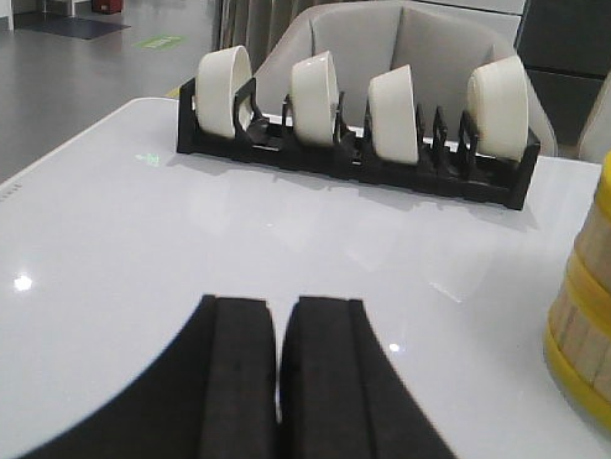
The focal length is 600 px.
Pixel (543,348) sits 45.2 cm from the camera.
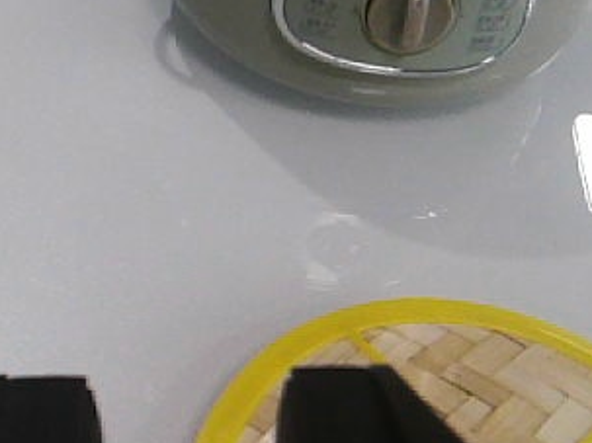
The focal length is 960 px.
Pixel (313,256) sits 45.6 cm from the camera.
